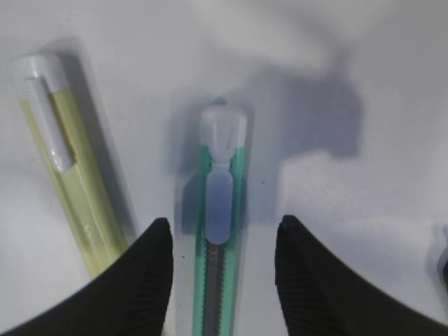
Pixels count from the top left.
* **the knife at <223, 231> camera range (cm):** 12
